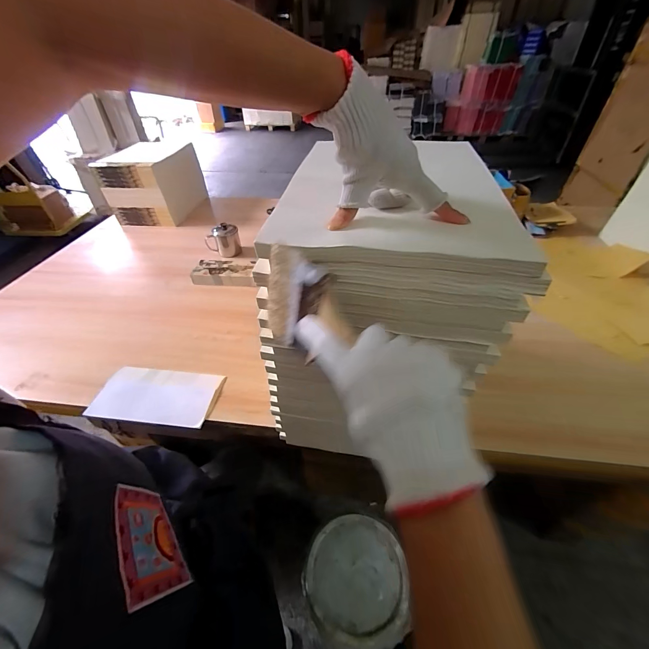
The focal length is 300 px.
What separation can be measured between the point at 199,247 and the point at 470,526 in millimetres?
1213

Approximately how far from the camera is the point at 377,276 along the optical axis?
0.294 meters

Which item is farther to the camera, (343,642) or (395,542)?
(395,542)

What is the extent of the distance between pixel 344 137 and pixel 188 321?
2.469ft

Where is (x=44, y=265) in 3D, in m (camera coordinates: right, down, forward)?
(-1.015, -0.214, 1.102)

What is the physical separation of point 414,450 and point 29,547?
22.5cm

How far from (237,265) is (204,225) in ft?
1.428

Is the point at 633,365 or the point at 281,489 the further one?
the point at 281,489

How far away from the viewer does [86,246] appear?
3.967ft

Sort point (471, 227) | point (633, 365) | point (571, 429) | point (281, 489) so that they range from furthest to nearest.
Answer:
1. point (281, 489)
2. point (633, 365)
3. point (571, 429)
4. point (471, 227)

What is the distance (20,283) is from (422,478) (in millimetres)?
1388

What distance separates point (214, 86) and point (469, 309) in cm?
28.8

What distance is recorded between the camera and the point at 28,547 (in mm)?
168

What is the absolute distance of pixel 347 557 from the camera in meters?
0.756

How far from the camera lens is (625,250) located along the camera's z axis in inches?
40.70

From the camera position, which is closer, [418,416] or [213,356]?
[418,416]

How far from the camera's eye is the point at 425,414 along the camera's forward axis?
195mm

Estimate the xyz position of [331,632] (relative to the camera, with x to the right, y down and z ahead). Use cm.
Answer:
(1.4, 65.1, 64.2)

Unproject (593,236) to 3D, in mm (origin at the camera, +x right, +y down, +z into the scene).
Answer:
(1013, -331, 1145)

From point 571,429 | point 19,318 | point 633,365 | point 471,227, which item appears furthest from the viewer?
point 19,318

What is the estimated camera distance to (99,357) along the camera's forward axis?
2.580 feet

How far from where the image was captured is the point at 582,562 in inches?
45.20

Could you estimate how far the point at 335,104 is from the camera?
23.8cm
